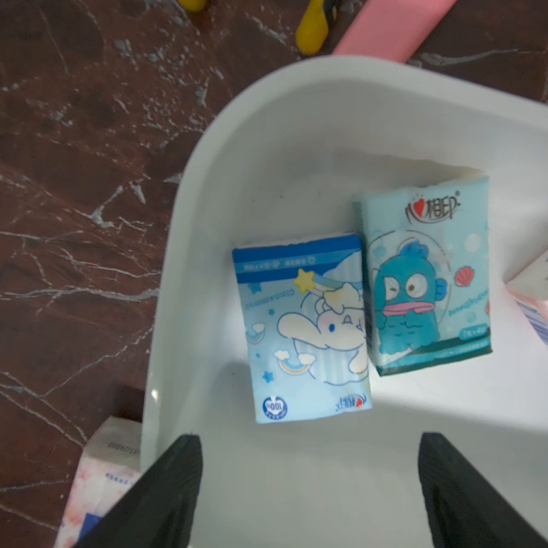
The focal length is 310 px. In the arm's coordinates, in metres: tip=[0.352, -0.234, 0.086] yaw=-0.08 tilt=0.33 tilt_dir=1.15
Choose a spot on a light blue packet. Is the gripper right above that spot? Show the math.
Light blue packet: at (303, 331)
Spot straight below the gripper: (300, 387)
Gap right in the picture: about 0.001 m
Gap up in the picture: about 0.023 m
Picture right, in the arm's axes = (cos(yaw), sin(yaw)) = (cos(-0.08), sin(-0.08)) = (0.997, -0.080)
Picture up, in the arm's axes = (-sin(yaw), cos(yaw)) = (0.080, 0.997)
Move = gap right * picture right + gap up * picture up = 0.001 * (0.997, -0.080) + 0.023 * (0.080, 0.997) = (0.003, 0.023) m
Goal = tip + move = (0.352, -0.234) + (0.003, 0.023) = (0.355, -0.211) m
Length of the move = sqrt(0.003^2 + 0.023^2) = 0.023 m
Lined up (within 0.02 m)? 0.023 >= 0.02, so no
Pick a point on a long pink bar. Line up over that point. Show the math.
Long pink bar: at (387, 25)
Spot straight below the gripper: (300, 387)
Gap right in the picture: about 0.040 m
Gap up in the picture: about 0.140 m
Picture right, in the arm's axes = (cos(yaw), sin(yaw)) = (cos(-0.08), sin(-0.08)) = (0.997, -0.080)
Picture up, in the arm's axes = (-sin(yaw), cos(yaw)) = (0.080, 0.997)
Move = gap right * picture right + gap up * picture up = 0.040 * (0.997, -0.080) + 0.140 * (0.080, 0.997) = (0.051, 0.136) m
Goal = tip + move = (0.352, -0.234) + (0.051, 0.136) = (0.403, -0.098) m
Length of the move = sqrt(0.051^2 + 0.136^2) = 0.145 m
Lined up to begin with (within 0.02 m)? 0.145 >= 0.02, so no
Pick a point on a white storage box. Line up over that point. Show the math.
White storage box: at (299, 80)
Spot straight below the gripper: (300, 387)
Gap right in the picture: about -0.002 m
Gap up in the picture: about 0.099 m
Picture right, in the arm's axes = (cos(yaw), sin(yaw)) = (cos(-0.08), sin(-0.08)) = (0.997, -0.080)
Picture up, in the arm's axes = (-sin(yaw), cos(yaw)) = (0.080, 0.997)
Move = gap right * picture right + gap up * picture up = -0.002 * (0.997, -0.080) + 0.099 * (0.080, 0.997) = (0.006, 0.099) m
Goal = tip + move = (0.352, -0.234) + (0.006, 0.099) = (0.358, -0.135) m
Length of the move = sqrt(0.006^2 + 0.099^2) = 0.099 m
Lined up to begin with (within 0.02 m)? 0.099 >= 0.02, so no
